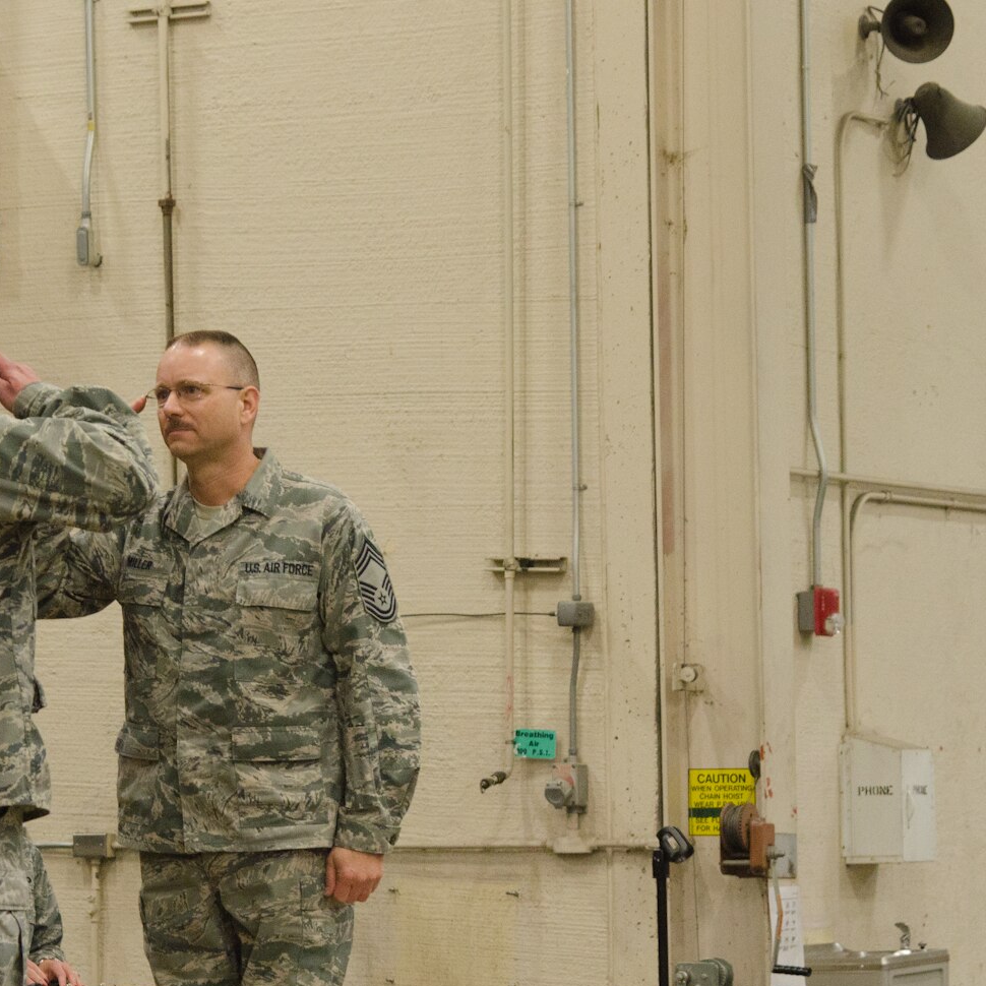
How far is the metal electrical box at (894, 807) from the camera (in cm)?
1351.6
